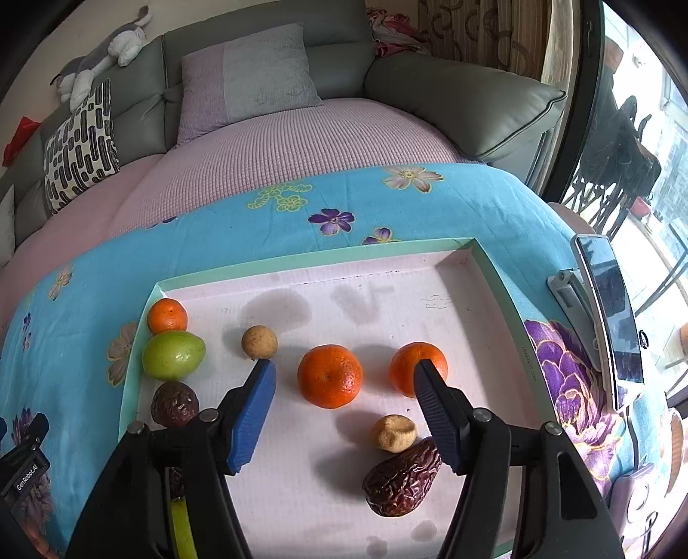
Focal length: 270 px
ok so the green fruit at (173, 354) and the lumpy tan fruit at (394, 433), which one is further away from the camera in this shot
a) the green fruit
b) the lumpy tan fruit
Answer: a) the green fruit
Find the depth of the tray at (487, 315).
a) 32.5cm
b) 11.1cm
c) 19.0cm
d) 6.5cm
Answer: c) 19.0cm
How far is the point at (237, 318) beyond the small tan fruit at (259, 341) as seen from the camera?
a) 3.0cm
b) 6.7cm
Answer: a) 3.0cm
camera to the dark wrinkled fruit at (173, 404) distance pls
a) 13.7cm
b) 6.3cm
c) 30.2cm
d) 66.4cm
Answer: a) 13.7cm
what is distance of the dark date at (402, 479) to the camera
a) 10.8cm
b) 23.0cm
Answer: a) 10.8cm
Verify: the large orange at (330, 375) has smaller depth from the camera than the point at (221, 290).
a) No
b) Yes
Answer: b) Yes
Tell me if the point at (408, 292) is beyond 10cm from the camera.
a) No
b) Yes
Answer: b) Yes
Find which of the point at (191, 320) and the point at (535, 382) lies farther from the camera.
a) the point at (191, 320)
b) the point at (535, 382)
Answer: a) the point at (191, 320)
